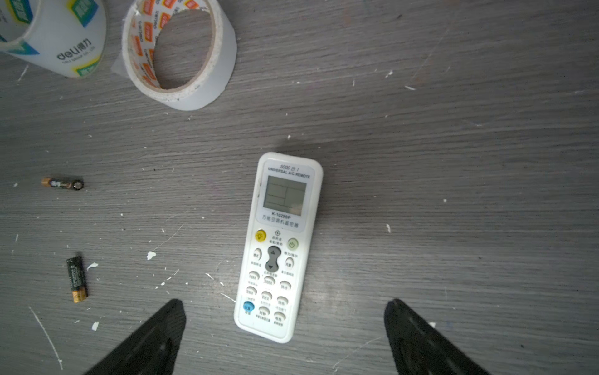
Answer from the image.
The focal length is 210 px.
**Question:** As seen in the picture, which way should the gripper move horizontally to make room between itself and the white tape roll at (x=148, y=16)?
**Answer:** Right.

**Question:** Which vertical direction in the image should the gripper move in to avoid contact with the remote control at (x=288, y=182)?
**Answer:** Down.

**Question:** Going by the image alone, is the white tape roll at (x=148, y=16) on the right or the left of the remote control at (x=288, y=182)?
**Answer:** Left.

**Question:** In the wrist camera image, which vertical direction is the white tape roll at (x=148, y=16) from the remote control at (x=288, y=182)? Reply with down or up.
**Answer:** Up.

